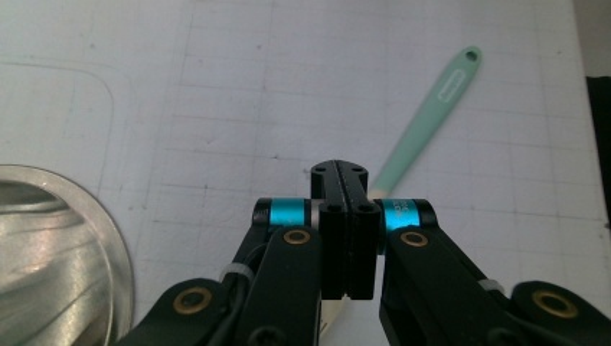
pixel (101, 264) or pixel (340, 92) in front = Pixel (101, 264)
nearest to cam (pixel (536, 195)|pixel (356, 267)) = Pixel (356, 267)
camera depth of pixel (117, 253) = 15 cm
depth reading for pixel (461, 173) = 17 cm
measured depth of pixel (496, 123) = 18 cm
